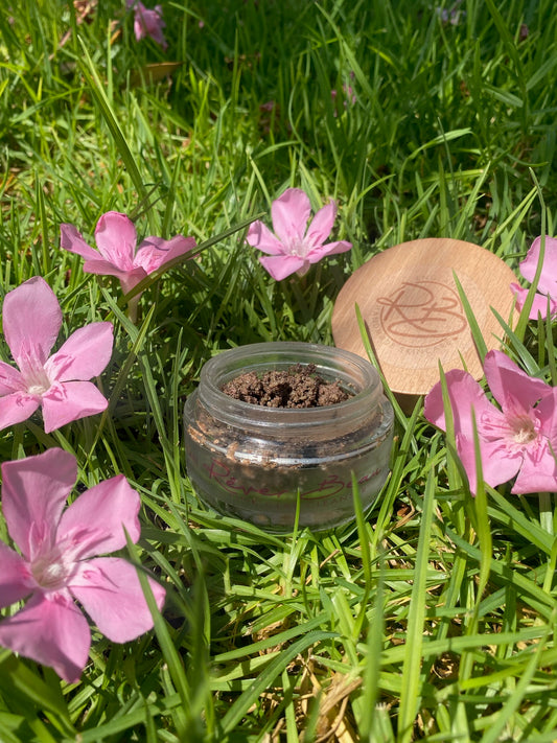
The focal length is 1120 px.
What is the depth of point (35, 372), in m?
0.371
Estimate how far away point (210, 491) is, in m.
0.383
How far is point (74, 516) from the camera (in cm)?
32.1
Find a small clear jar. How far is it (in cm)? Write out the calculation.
Pixel: (288, 440)
Edge pixels: (186, 442), (391, 438)
Apparent size = sqrt((391 - 186)^2 + (442 - 438)^2) = 205 px
Real size: about 6.9 cm
Depth = focal length * real size / apparent size = 1120 * 6.9 / 205 = 37.7 cm
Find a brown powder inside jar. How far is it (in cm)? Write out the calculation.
Pixel: (285, 388)
Edge pixels: (223, 387), (347, 393)
Apparent size = sqrt((347 - 223)^2 + (393 - 387)^2) = 124 px
Real size: about 4.4 cm
Depth = focal length * real size / apparent size = 1120 * 4.4 / 124 = 39.7 cm
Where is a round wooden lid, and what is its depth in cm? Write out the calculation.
Pixel: (424, 310)
Edge pixels: (334, 342), (514, 275)
Apparent size = sqrt((514 - 334)^2 + (342 - 275)^2) = 192 px
Real size: about 7.5 cm
Depth = focal length * real size / apparent size = 1120 * 7.5 / 192 = 43.8 cm
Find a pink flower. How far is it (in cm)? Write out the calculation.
Pixel: (122, 250)
Edge pixels: (60, 242), (192, 250)
Apparent size = sqrt((192 - 60)^2 + (250 - 242)^2) = 132 px
Real size: about 4.9 cm
Depth = focal length * real size / apparent size = 1120 * 4.9 / 132 = 41.6 cm
